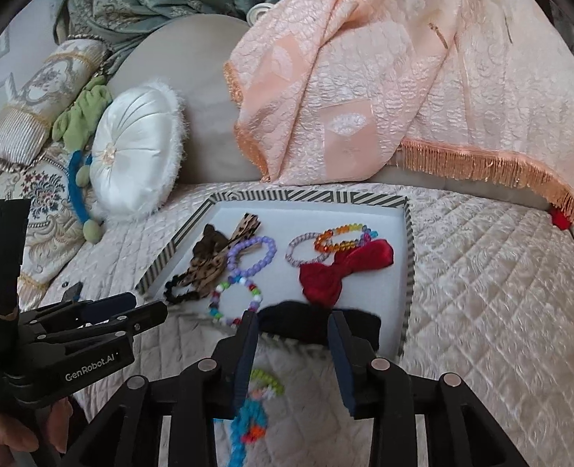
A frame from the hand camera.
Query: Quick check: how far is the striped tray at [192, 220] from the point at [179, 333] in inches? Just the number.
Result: 7.6
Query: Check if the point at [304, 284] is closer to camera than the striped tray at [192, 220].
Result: yes
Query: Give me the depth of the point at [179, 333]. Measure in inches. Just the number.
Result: 10.1
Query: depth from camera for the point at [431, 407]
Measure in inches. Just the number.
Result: 2.2
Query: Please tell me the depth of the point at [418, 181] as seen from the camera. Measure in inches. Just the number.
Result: 14.8
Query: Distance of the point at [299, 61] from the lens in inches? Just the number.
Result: 13.8
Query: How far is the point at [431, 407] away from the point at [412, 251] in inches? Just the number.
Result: 7.9
